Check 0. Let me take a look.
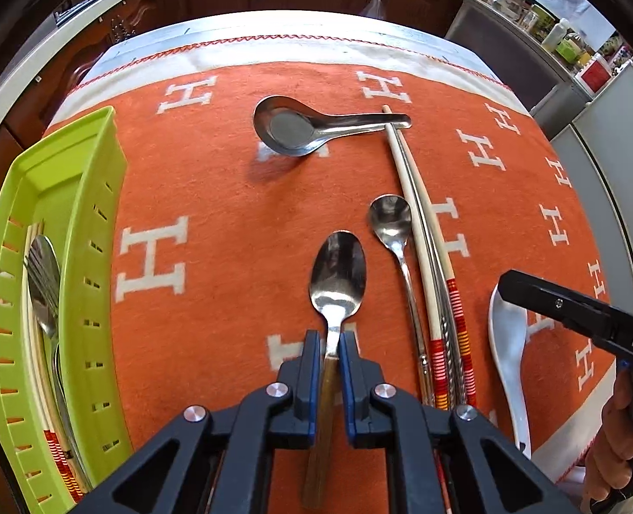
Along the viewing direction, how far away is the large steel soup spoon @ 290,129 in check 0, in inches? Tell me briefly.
I'd say 5.9 in.
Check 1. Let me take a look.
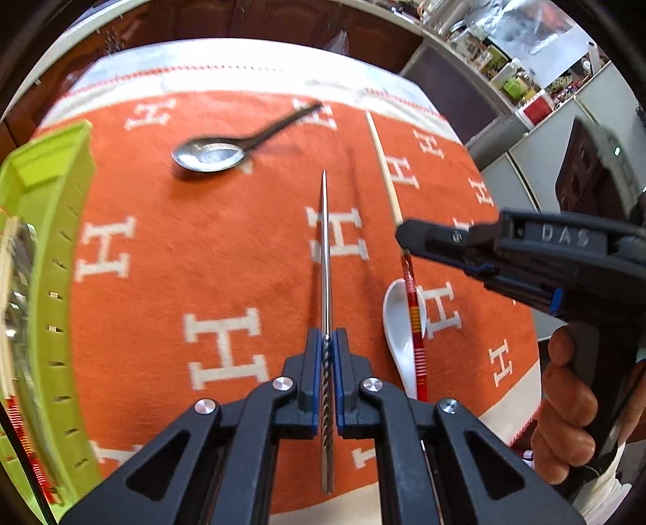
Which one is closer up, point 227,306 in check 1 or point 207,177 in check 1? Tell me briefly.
Going with point 227,306 in check 1.
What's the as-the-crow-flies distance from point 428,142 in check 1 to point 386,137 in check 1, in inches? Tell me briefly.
Around 3.5 in.
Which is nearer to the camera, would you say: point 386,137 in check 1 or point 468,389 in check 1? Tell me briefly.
The nearer one is point 468,389 in check 1.
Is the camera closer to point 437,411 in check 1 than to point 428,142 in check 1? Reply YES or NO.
YES
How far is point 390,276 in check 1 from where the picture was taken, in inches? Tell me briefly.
Around 7.5 in.
